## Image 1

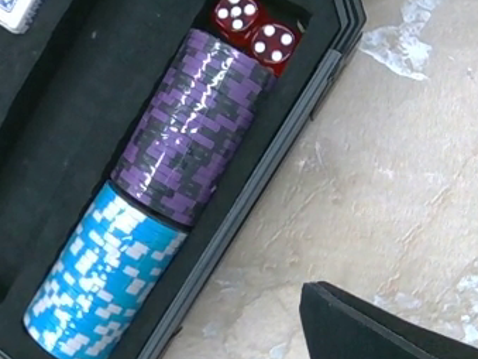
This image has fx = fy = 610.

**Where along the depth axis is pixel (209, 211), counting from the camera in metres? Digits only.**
0.244

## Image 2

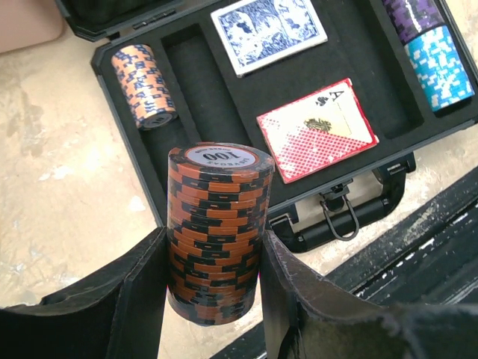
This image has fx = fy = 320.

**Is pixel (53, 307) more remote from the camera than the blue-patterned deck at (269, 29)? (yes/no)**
no

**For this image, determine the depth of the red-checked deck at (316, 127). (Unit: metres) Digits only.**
0.289

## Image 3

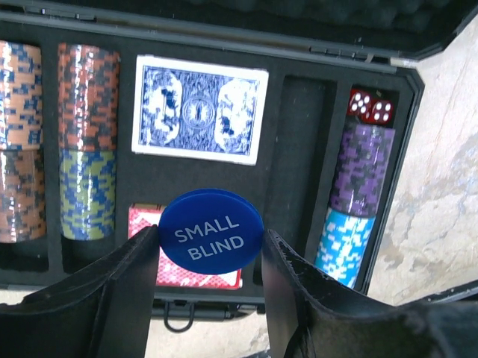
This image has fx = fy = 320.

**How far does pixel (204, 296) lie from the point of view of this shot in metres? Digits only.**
0.272

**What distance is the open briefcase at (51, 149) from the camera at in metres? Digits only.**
0.224

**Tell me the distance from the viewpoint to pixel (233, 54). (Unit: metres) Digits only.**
0.220

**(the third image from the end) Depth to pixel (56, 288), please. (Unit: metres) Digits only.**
0.237

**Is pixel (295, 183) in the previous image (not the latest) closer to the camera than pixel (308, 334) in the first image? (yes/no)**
no

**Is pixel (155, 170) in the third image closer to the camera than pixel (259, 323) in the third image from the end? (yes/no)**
yes

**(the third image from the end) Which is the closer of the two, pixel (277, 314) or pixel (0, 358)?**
pixel (0, 358)

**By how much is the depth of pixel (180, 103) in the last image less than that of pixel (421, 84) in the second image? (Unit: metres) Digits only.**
0.081

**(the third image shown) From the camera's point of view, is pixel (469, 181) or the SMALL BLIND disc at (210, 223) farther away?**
pixel (469, 181)

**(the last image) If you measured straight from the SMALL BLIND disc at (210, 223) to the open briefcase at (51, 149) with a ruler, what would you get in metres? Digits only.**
0.154

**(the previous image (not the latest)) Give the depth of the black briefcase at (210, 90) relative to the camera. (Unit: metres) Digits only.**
0.321

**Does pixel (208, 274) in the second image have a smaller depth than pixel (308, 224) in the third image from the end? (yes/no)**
yes

